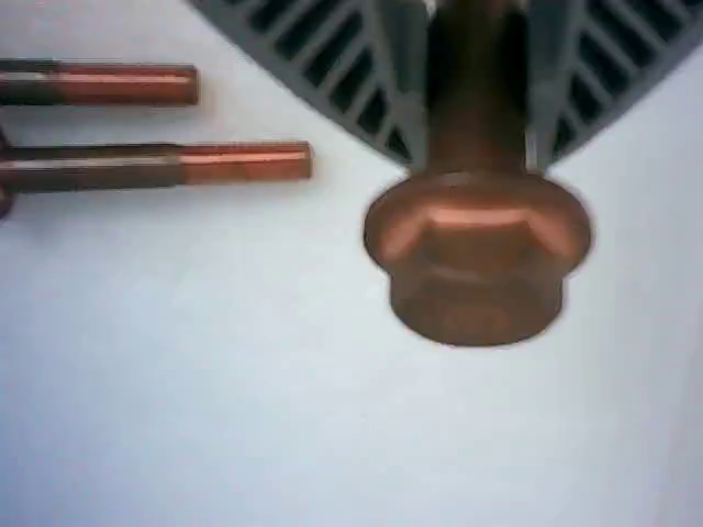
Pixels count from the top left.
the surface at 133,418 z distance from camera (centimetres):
24.2
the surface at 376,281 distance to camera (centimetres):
24.1
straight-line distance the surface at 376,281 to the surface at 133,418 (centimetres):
13.6
